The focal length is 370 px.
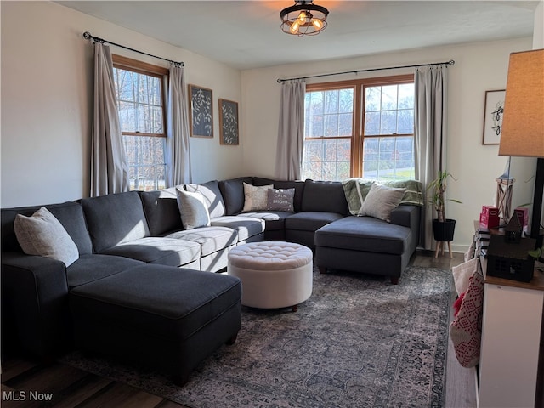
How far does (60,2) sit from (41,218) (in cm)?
183

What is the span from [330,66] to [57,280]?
13.7ft

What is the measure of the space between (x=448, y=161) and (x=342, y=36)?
1954 millimetres

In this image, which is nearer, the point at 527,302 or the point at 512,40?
the point at 527,302

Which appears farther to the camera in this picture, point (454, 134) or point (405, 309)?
point (454, 134)

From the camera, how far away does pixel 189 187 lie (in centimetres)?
419

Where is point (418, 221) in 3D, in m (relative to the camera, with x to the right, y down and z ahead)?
(1.71, 0.20, 4.35)

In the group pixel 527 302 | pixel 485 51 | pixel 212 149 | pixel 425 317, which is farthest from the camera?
pixel 212 149

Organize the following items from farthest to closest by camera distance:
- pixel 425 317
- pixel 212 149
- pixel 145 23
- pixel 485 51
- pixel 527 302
pixel 212 149 > pixel 485 51 > pixel 145 23 > pixel 425 317 > pixel 527 302

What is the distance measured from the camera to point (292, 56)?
15.8ft

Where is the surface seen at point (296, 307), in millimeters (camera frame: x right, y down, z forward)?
(190, 809, 2922)

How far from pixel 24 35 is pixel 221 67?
265 centimetres

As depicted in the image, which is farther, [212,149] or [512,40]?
[212,149]

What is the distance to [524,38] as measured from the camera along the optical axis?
13.1 ft

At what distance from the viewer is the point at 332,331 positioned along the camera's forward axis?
259 cm

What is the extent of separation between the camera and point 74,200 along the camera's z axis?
3295mm

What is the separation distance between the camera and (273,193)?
501 centimetres

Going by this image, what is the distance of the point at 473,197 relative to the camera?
14.6 feet

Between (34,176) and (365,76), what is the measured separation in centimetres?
389

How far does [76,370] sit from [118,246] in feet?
3.89

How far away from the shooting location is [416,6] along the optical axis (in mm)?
3121

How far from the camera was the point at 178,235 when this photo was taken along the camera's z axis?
352 centimetres

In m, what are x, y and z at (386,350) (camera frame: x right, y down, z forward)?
(0.71, 0.91, 2.33)
